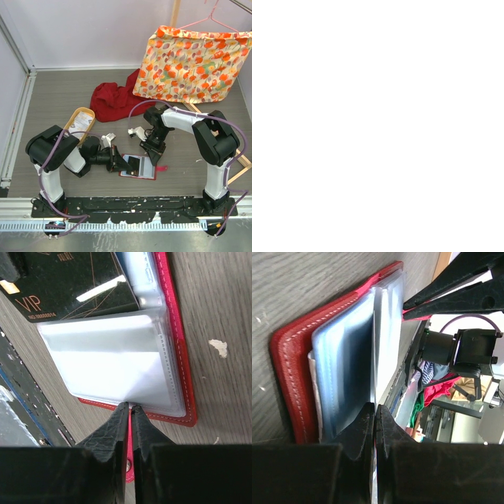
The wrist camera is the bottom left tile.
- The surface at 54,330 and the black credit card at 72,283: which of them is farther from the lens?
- the surface at 54,330
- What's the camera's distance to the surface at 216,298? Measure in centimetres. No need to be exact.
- 9 centimetres
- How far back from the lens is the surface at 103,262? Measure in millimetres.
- 97 millimetres
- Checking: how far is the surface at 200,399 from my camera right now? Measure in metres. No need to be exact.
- 0.13 metres
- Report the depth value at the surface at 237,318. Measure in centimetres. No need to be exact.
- 9 centimetres
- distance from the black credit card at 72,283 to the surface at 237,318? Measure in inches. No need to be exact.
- 3 inches
